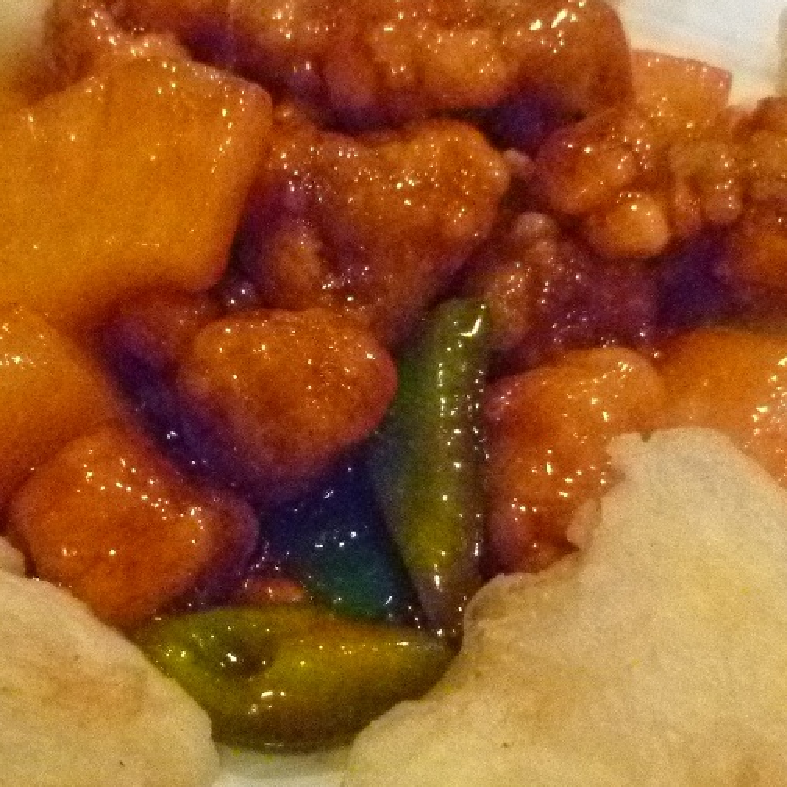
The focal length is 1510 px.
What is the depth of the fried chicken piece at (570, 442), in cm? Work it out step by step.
Edge pixels: (567, 352), (567, 554)
Real size ≈ 3.4 cm
Size in the image = 554 − 352 = 202 px
Depth = focal length × real size ÷ size in the image = 1510 × 3.4 ÷ 202 = 25.4 cm
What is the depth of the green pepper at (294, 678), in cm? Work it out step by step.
Edge pixels: (146, 654), (452, 654)
Real size ≈ 4.8 cm
Size in the image = 452 − 146 = 306 px
Depth = focal length × real size ÷ size in the image = 1510 × 4.8 ÷ 306 = 23.7 cm
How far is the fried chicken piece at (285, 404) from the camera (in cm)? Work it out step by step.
Edge pixels: (223, 460), (373, 336)
Real size ≈ 3.3 cm
Size in the image = √((373 − 223)² + (460 − 336)²) = 195 px
Depth = focal length × real size ÷ size in the image = 1510 × 3.3 ÷ 195 = 25.6 cm
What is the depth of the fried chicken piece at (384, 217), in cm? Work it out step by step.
Edge pixels: (240, 227), (492, 226)
Real size ≈ 4.7 cm
Size in the image = √((492 − 240)² + (227 − 226)²) = 252 px
Depth = focal length × real size ÷ size in the image = 1510 × 4.7 ÷ 252 = 28.2 cm
